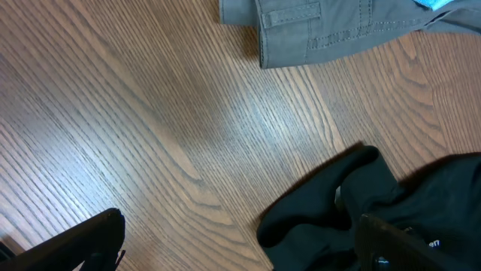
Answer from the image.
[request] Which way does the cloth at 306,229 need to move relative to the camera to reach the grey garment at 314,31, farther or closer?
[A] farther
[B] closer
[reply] B
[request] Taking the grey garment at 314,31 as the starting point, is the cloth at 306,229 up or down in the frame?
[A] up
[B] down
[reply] B
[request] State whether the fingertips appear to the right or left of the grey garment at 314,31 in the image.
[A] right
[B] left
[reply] B
